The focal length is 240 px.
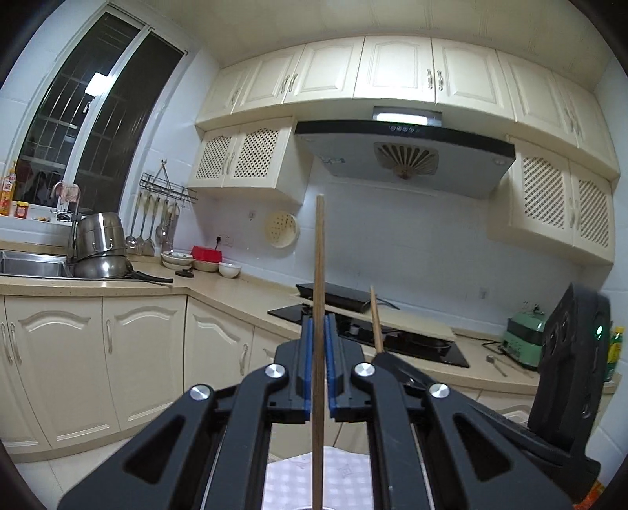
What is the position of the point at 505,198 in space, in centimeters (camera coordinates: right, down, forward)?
(81.5, -27.8, 78.0)

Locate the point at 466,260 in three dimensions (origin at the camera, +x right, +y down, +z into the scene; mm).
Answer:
(776, -13, 1075)

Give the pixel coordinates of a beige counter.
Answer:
[235,292]

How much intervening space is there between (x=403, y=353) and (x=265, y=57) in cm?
180.5

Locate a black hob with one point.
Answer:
(415, 343)

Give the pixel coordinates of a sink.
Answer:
(27, 265)

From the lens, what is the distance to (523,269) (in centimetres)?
93.5

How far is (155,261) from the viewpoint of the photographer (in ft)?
4.236

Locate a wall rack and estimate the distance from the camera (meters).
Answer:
(167,189), 1.299 meters

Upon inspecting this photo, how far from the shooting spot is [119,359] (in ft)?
2.206

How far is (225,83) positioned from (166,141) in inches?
22.74

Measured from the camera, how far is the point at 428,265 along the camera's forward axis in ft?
3.791

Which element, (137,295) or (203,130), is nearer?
(137,295)

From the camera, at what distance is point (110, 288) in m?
0.632

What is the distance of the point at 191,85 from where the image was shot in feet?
3.818

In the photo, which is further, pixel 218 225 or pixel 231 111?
pixel 218 225

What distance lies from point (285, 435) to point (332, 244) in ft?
3.299

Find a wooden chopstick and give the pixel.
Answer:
(319,266)

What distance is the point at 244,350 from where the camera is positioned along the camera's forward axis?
0.857 metres

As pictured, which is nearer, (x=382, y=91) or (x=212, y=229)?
(x=382, y=91)

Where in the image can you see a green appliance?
(524,341)

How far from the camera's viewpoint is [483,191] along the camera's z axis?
949 mm

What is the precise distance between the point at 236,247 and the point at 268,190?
0.580 metres
